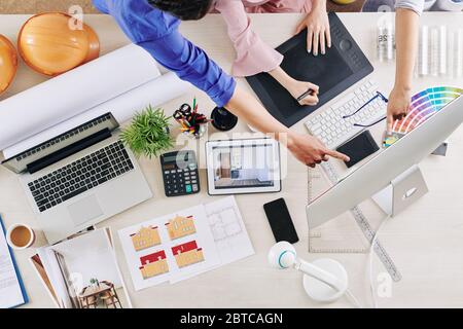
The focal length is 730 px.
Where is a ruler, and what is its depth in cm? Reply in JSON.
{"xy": [363, 227], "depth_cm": 228.5}
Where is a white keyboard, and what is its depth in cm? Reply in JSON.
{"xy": [344, 107], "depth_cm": 231.6}
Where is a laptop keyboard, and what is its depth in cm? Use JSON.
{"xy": [80, 176], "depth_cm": 229.2}
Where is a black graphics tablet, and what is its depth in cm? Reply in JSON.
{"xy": [313, 71], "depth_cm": 234.4}
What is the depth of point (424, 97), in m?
2.325
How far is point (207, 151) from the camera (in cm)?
230.9
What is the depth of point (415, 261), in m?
2.262
